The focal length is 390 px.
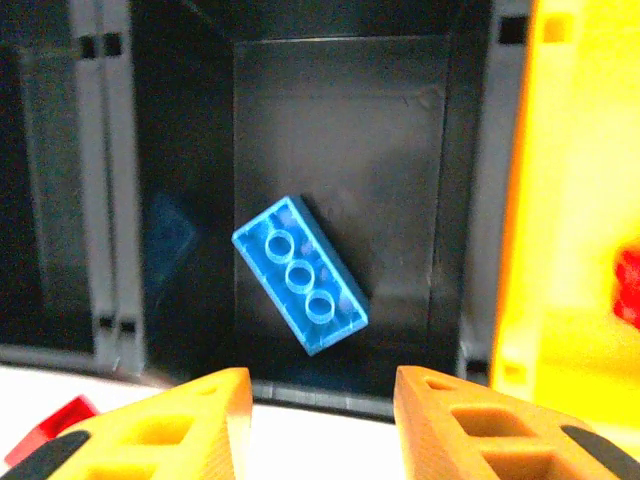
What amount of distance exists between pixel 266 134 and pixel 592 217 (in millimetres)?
150

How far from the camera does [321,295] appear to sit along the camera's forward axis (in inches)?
6.82

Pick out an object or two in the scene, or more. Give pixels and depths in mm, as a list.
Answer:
- orange-yellow bin (570, 200): 167 mm
- blue lego (301, 273): 176 mm

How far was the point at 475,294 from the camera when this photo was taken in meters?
0.11

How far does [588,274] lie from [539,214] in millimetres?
96

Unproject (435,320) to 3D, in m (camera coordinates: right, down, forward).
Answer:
(0.051, 0.033, 0.165)

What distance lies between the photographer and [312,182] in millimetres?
188

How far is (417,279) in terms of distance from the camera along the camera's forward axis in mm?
186

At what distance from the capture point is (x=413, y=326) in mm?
190

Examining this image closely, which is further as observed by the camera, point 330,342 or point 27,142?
point 27,142

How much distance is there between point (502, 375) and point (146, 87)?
0.14 meters

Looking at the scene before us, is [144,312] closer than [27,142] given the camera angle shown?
Yes

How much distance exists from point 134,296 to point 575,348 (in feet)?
0.61

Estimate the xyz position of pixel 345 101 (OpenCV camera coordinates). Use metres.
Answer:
(0.014, -0.064, 0.179)

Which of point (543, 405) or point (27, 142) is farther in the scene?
point (27, 142)

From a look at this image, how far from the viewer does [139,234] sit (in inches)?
5.00

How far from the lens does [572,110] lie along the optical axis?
16.1 centimetres

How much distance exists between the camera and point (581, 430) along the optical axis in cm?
6.2
